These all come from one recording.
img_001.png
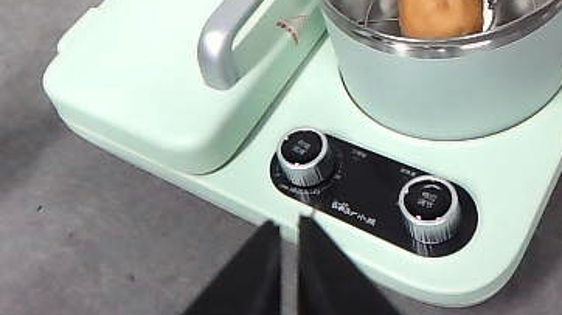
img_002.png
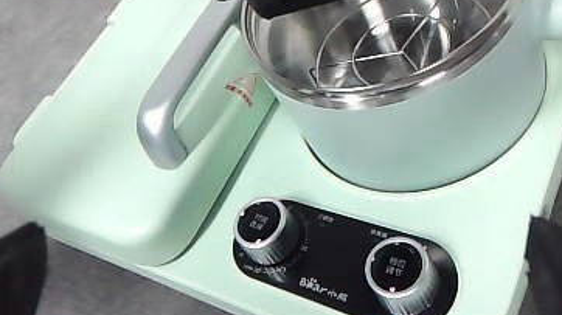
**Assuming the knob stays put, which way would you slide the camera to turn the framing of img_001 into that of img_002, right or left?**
right

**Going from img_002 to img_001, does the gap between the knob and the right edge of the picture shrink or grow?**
shrink

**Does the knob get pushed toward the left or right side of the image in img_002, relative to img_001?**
left

